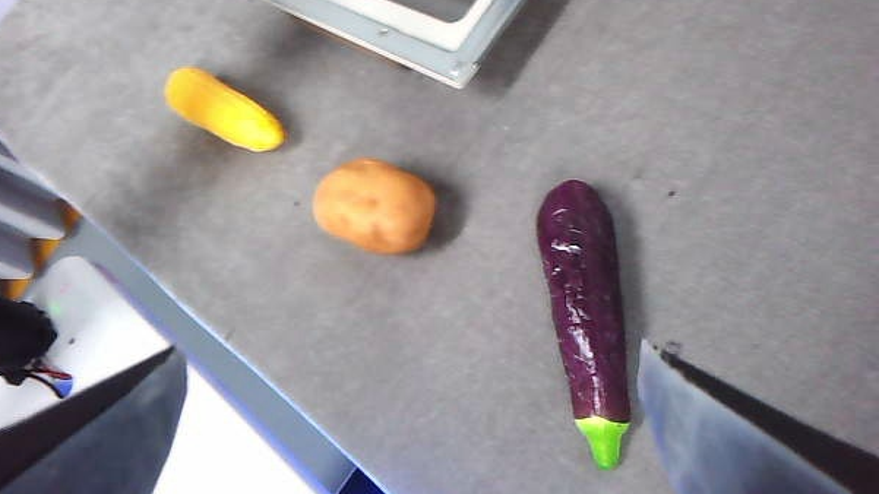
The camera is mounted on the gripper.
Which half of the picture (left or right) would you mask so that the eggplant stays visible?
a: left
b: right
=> a
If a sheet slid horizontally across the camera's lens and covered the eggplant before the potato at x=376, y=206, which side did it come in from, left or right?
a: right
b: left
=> a
